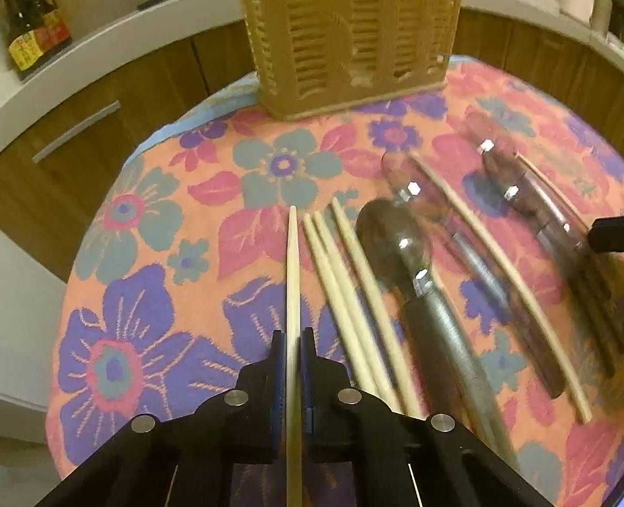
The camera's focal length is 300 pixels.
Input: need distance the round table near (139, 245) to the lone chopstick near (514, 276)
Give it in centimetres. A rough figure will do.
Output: 22
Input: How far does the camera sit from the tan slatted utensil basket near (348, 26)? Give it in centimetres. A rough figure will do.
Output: 16
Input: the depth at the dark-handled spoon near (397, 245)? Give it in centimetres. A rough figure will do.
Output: 15
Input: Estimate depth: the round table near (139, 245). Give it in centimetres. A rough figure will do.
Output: 16
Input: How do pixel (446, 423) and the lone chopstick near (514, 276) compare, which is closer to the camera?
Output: pixel (446, 423)
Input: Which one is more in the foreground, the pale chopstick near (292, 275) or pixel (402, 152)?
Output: pale chopstick near (292, 275)
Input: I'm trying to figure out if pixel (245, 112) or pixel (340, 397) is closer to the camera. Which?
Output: pixel (340, 397)
